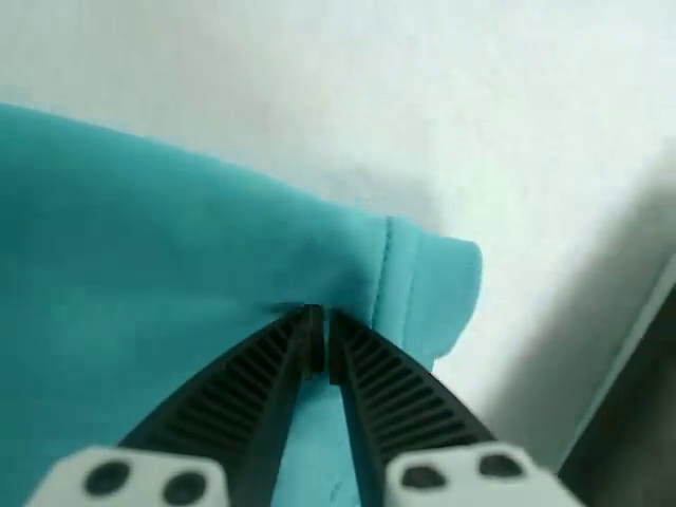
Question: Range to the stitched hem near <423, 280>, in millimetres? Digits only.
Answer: 136

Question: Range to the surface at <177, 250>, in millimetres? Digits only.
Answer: 135

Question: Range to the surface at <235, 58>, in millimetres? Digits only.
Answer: 130

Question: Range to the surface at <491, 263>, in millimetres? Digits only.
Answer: 145

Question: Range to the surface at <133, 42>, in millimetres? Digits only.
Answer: 129

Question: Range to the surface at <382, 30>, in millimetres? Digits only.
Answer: 130

